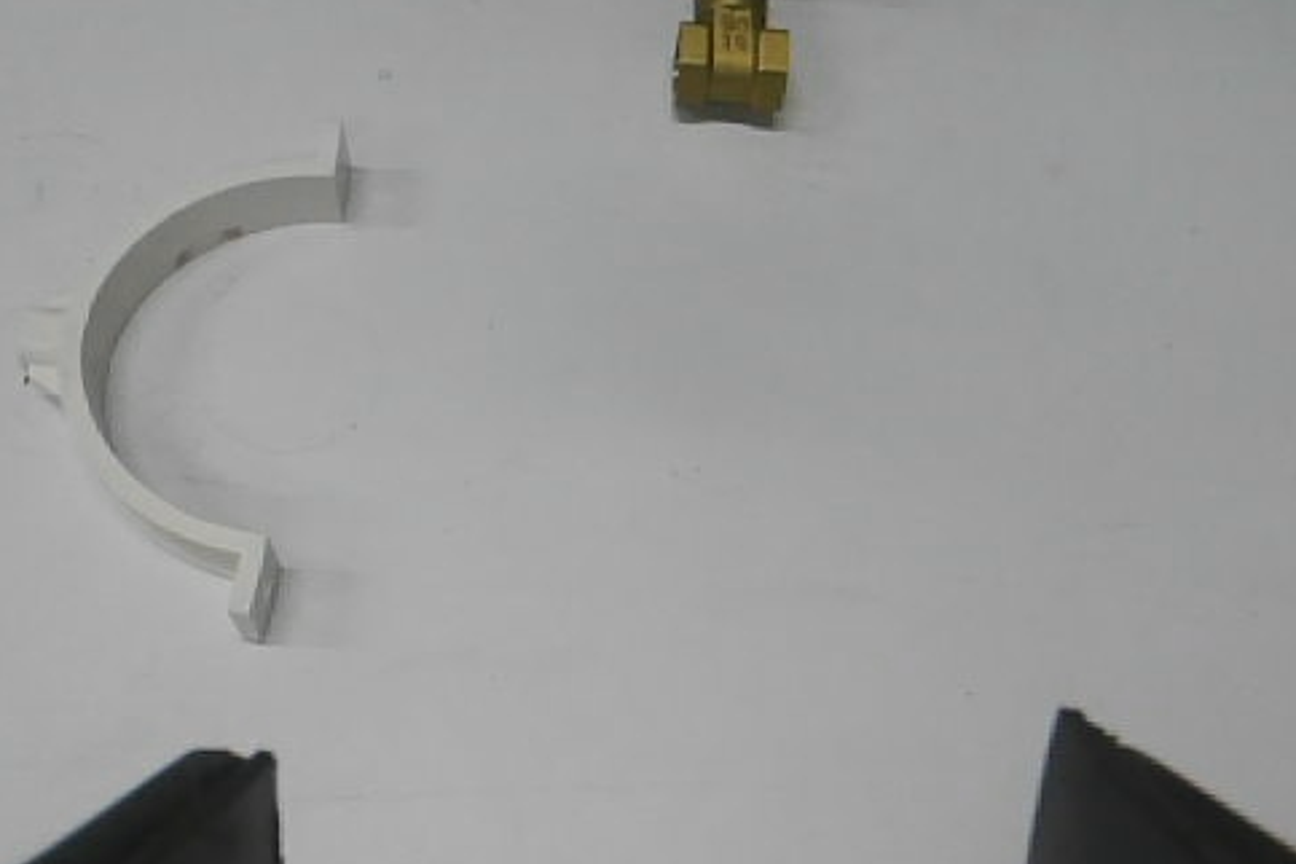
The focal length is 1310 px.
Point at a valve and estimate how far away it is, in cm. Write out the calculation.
Location: (731, 57)
Edge pixels: (680, 30), (784, 30)
Apparent size = 784 − 680 = 104 px
True size ≈ 3.2 cm
Depth = focal length × true size / apparent size = 1310 × 3.2 / 104 = 40.3 cm
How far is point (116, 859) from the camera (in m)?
0.089
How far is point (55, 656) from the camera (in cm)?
32.3
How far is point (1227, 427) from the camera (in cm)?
38.1
